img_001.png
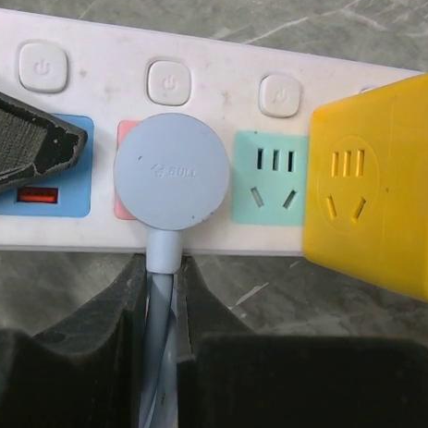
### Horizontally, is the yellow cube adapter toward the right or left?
right

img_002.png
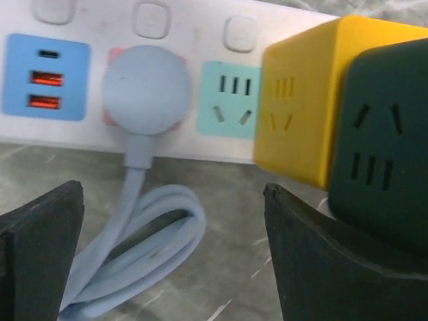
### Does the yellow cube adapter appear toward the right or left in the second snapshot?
right

